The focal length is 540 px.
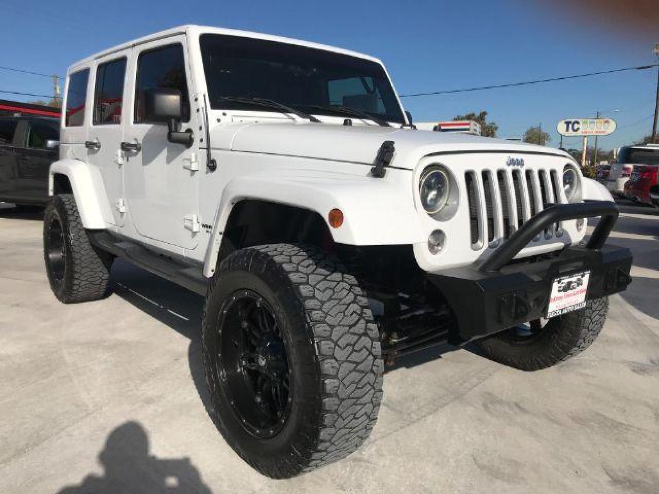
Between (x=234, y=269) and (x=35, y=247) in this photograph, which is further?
(x=35, y=247)

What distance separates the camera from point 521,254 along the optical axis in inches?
96.4

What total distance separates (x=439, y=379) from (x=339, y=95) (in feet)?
6.40

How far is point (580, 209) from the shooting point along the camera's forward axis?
2217mm

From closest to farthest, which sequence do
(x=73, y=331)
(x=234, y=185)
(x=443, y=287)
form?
(x=443, y=287)
(x=234, y=185)
(x=73, y=331)

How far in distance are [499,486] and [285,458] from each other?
36.1 inches

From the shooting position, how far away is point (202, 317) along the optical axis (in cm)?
262

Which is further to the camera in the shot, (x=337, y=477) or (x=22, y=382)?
(x=22, y=382)

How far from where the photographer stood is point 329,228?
1990 mm

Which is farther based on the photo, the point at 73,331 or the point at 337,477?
the point at 73,331

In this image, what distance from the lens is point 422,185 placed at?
2.17m

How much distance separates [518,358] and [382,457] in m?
1.44

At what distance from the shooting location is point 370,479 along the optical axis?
2303 millimetres

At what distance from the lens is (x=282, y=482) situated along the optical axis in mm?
2293

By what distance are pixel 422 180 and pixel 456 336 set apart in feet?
2.53

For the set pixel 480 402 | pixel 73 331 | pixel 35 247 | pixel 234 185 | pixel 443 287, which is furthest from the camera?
pixel 35 247

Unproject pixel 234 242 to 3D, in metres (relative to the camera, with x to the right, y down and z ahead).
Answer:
(-0.51, -0.02, 2.87)

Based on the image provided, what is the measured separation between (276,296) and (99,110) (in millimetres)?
3000

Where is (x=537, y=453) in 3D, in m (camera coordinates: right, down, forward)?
(0.98, 0.98, 2.53)

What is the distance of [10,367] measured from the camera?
338 cm

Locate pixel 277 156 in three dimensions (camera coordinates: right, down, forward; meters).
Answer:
(-0.25, -0.44, 2.58)

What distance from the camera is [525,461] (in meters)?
2.46

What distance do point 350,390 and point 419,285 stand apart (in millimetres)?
788
